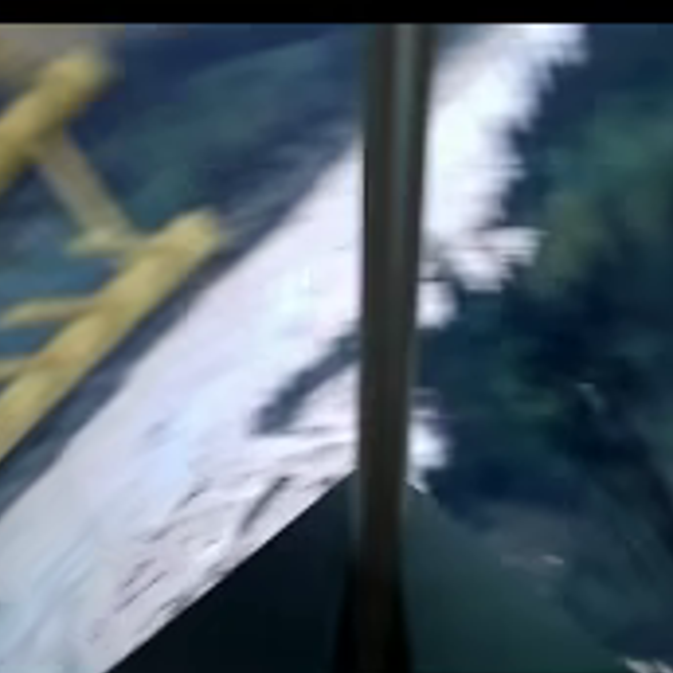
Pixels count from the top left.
Need depth of pixel (444, 162) from the camera. 40cm
Distance, pixel (663, 264) to pixel (283, 150)? 17cm
I'm wondering how far pixel (444, 162) is from pixel (577, 127). 6cm
Tell me how far into the scene pixel (283, 150) sits, measured from the camera. 42cm
what is distance of pixel (224, 158) to the camera 42cm
How far into the scene is pixel (506, 162), counting from the camera? 39cm
Estimate the distance from the camera to pixel (577, 127). 39cm
Tell me if pixel (663, 264) is nearer to the camera than 90cm. (yes/no) yes
